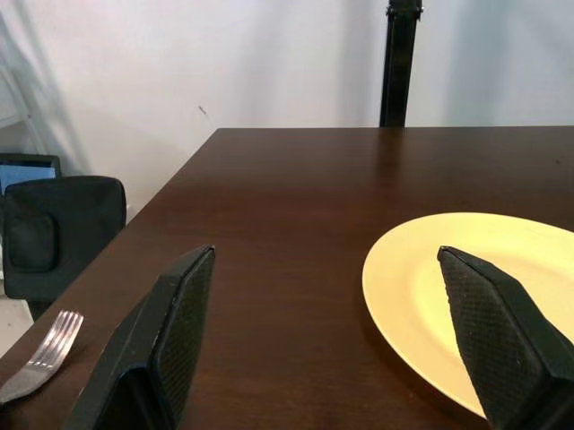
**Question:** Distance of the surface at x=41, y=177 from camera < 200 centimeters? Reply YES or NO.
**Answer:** YES

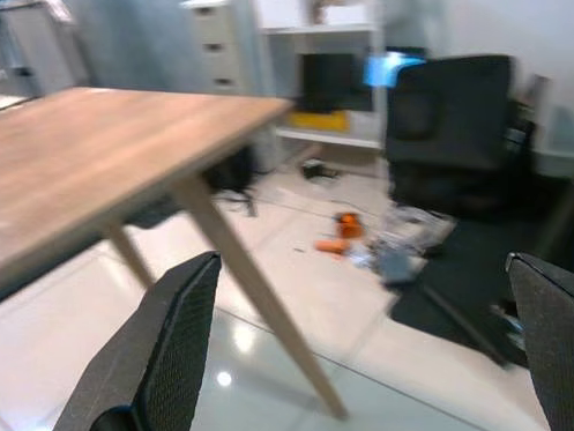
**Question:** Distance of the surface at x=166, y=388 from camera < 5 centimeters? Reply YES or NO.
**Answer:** NO

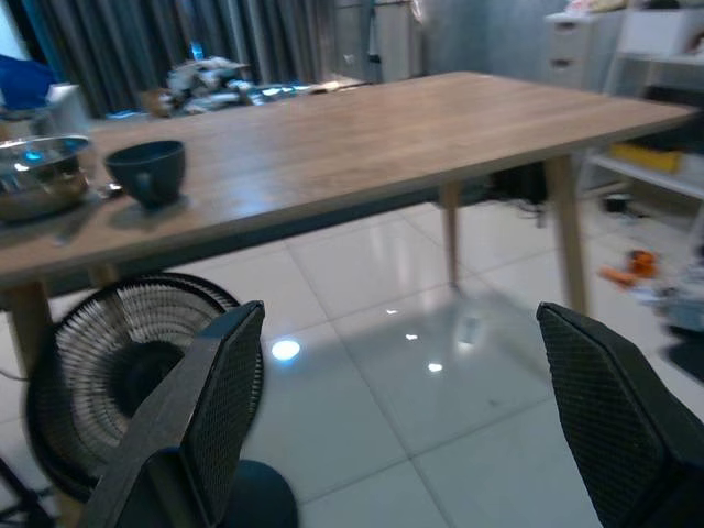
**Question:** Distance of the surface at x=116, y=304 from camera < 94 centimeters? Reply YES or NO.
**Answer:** YES

